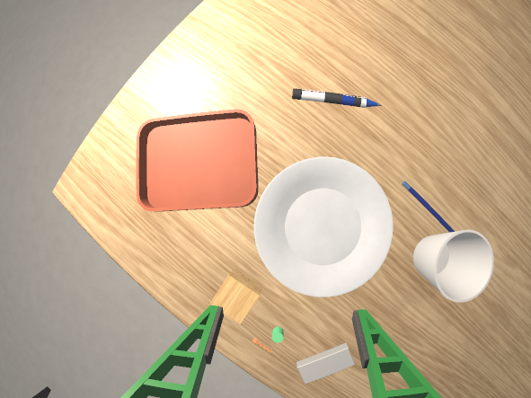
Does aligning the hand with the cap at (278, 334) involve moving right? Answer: nope
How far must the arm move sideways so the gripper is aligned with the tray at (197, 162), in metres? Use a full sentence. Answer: The side offset from the fingertips to the tray at (197, 162) works out to 0.132 metres to the left.
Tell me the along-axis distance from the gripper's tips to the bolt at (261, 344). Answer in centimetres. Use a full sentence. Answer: Measured along the approach axis, the fingertips are short of the bolt at (261, 344) by 20.3 centimetres.
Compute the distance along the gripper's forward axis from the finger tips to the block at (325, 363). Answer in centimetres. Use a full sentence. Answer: Along the tool axis, the block at (325, 363) sits beyond the tool tip by 18.3 centimetres.
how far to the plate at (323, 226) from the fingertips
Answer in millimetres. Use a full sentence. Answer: The gap between the jaw tips and the plate at (323, 226) is about 285 millimetres.
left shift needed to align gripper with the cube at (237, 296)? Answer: yep
